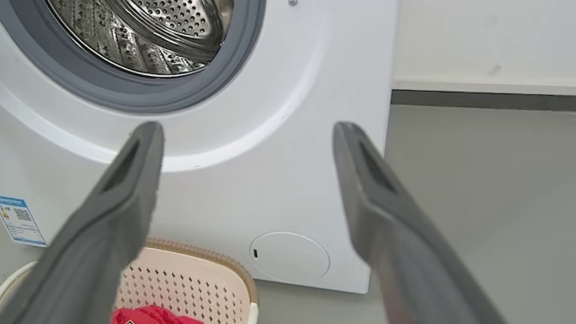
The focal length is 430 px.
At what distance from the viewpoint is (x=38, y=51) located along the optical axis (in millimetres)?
505

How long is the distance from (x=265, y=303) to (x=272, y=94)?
35.4cm

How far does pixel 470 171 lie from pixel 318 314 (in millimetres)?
456

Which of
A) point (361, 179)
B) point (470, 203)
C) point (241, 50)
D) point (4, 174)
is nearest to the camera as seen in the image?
point (361, 179)

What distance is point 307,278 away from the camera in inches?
26.09

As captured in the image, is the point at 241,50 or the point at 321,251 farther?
the point at 321,251

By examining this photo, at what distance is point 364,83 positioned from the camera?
448 millimetres

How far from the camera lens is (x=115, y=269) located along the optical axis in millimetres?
79

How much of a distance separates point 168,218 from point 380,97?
0.351m

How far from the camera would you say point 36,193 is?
2.099ft

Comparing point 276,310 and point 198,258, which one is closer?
point 198,258

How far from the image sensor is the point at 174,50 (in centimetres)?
80.6

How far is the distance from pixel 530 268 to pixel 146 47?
748 millimetres

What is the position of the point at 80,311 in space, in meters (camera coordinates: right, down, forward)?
(-0.032, 0.023, 0.066)

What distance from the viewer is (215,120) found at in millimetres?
525

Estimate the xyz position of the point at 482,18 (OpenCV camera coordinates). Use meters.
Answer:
(0.428, -0.318, 0.969)

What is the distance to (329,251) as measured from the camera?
0.619 m

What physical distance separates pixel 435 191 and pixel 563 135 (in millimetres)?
358

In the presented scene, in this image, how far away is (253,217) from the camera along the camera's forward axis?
1.959 ft

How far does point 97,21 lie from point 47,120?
0.272m

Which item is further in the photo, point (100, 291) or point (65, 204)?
point (65, 204)

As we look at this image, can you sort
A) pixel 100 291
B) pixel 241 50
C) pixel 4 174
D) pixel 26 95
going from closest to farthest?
pixel 100 291, pixel 241 50, pixel 26 95, pixel 4 174

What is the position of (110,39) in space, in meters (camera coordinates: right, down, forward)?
(-0.325, -0.222, 0.737)
